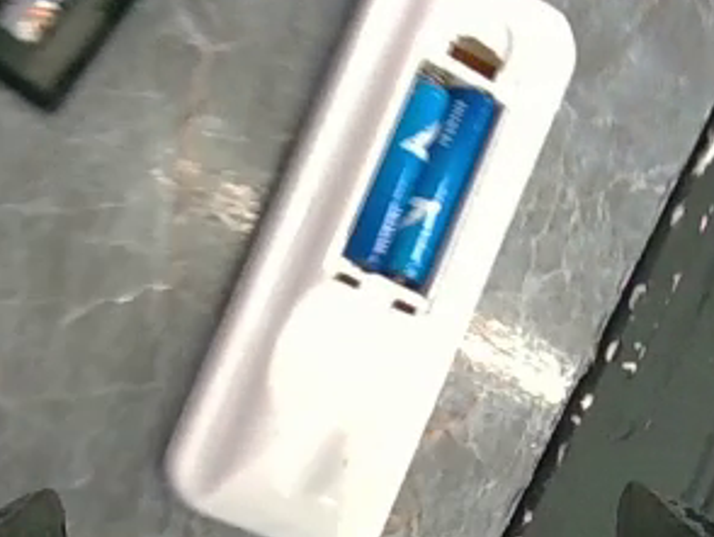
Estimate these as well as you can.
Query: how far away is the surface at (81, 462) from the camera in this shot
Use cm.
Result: approx. 19.8 cm
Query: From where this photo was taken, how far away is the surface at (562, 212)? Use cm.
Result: approx. 23.7 cm
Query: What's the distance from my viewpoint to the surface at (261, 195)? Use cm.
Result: approx. 21.3 cm
